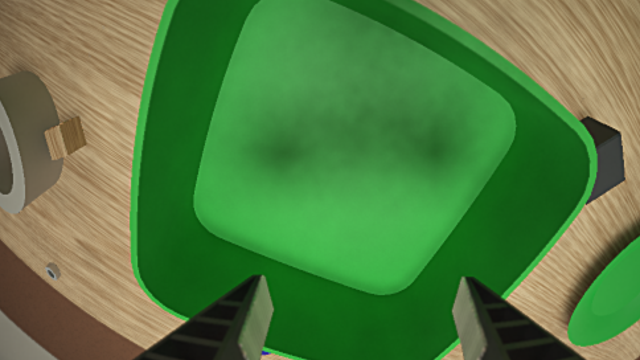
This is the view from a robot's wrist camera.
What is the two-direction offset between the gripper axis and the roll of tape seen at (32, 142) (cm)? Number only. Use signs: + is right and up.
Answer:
[-24.2, +5.5]
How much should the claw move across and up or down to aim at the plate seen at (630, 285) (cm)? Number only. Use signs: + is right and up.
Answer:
[+31.0, -12.8]
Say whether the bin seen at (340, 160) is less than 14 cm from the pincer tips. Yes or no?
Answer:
Yes.
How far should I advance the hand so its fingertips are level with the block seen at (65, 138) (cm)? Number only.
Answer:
7.3
